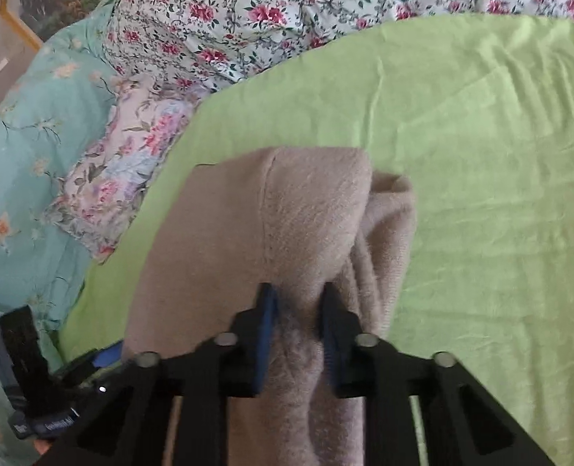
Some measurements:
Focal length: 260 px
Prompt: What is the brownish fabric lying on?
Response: A light green sheet

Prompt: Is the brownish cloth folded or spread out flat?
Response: The brownish cloth is loosely folded over itself.

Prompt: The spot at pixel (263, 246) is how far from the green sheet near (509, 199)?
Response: approximately 16.5 centimeters

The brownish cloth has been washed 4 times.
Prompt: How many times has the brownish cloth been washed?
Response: The brownish cloth has been washed 4 times.

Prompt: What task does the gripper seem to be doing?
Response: Handling or folding a cloth

